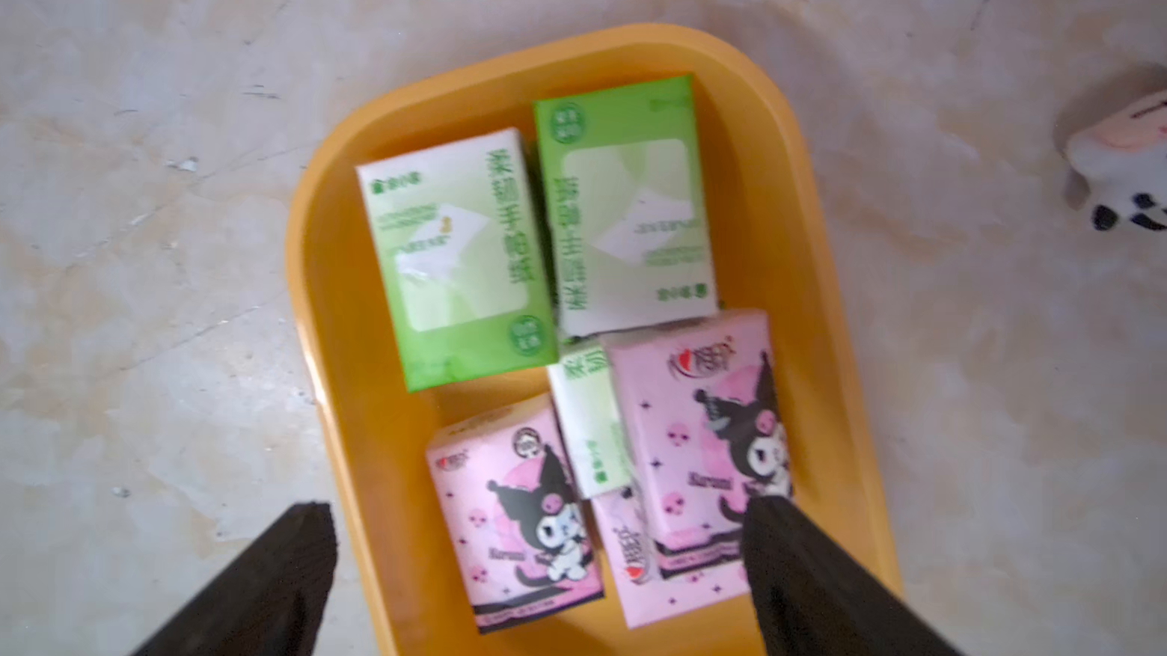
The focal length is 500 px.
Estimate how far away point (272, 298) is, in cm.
22.4
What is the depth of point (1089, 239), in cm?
21.5
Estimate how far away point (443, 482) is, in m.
0.197
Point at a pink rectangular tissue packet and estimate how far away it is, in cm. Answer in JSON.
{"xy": [693, 375], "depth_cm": 16.3}
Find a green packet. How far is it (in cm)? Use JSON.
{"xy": [449, 197], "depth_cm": 16.0}
